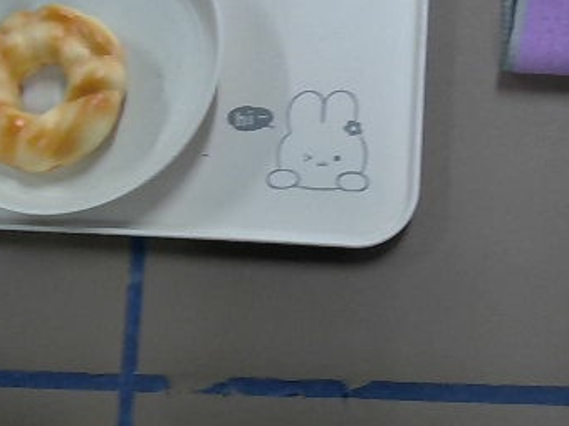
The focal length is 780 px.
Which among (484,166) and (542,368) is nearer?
(542,368)

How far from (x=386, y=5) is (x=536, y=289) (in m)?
0.193

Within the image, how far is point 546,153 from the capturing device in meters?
0.436

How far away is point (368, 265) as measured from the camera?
17.25 inches

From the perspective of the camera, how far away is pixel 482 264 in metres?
0.426

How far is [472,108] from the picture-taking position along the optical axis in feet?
1.479

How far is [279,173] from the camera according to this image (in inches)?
18.15

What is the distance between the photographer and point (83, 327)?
461 mm

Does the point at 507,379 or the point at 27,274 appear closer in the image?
the point at 507,379

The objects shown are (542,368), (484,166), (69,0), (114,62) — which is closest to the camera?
(542,368)

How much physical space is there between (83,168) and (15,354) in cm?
11.8

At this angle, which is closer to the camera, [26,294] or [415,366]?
[415,366]

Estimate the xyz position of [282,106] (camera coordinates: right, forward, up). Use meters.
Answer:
(-0.001, 0.472, 0.065)

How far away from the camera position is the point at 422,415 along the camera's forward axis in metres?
0.412

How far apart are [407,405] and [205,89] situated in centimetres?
21.7

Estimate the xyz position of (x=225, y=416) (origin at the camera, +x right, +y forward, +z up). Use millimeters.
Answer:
(-33, 431, -114)

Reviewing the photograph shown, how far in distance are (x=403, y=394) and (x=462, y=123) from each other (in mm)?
159

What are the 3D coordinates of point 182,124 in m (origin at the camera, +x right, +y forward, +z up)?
(-0.062, 0.471, 0.053)

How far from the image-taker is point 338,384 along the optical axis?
1.392ft

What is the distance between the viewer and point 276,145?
466mm

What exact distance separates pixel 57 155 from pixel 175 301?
111mm

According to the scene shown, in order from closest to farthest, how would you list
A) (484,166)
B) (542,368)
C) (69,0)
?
(542,368) → (484,166) → (69,0)

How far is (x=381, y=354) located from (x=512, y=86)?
17.3 centimetres
